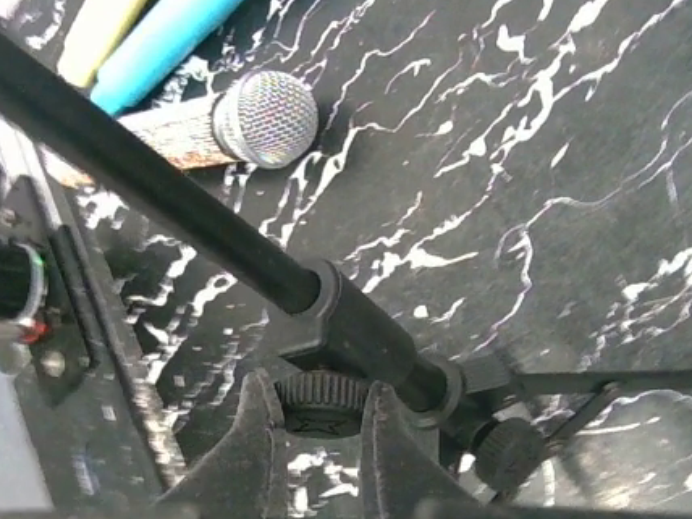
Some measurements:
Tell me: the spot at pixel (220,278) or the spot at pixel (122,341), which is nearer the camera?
spot at pixel (220,278)
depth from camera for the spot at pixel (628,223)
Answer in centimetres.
26.2
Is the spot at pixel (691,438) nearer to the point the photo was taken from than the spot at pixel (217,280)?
yes
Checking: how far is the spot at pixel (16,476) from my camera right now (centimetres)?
51.5
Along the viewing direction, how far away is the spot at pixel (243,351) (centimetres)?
37.9
